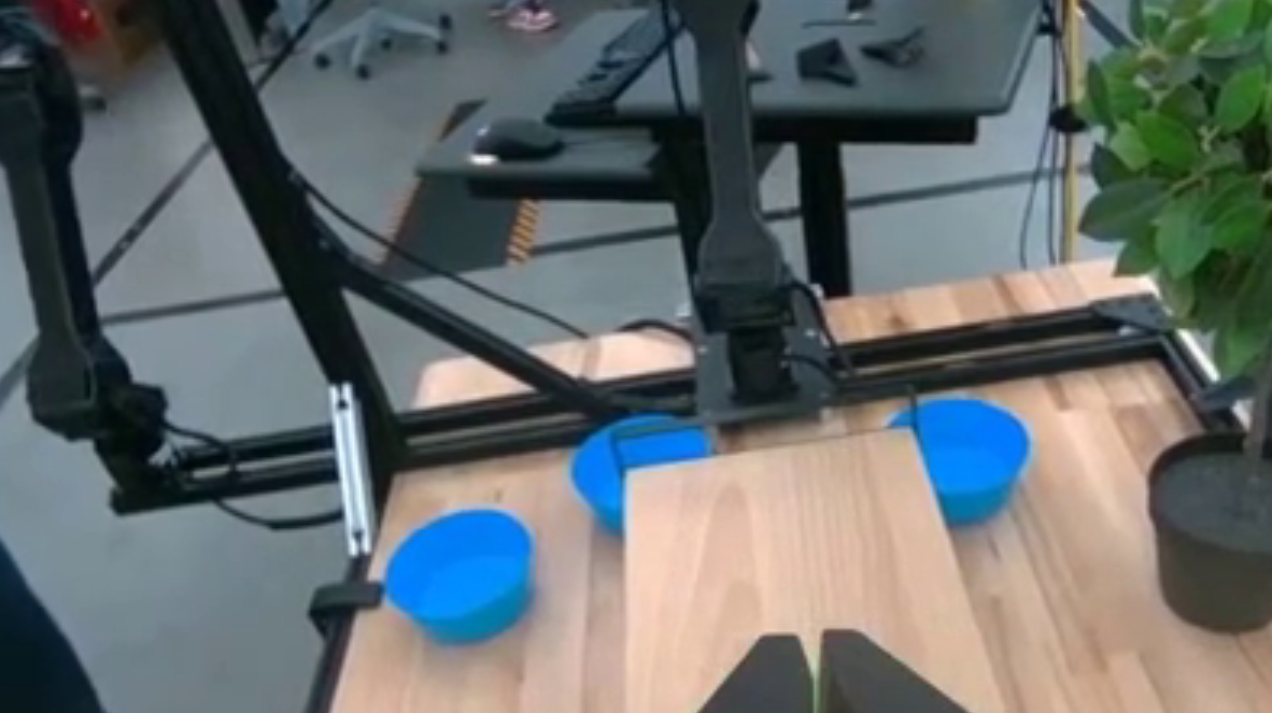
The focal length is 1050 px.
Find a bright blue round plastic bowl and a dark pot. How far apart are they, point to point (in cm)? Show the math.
Bright blue round plastic bowl: pixel (460, 559), depth: about 87.6 cm
Dark pot: pixel (1251, 517), depth: about 68.2 cm
Difference in the image plane: about 56.4 cm
Depth difference = 87.6 - 68.2 = 19.4 cm
Distance = sqrt(difference in the image plane^2 + depth difference^2) = sqrt(56.4^2 + 19.4^2) = 59.6 cm
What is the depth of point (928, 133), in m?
1.128
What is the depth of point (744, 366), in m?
0.938
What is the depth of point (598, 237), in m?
3.032
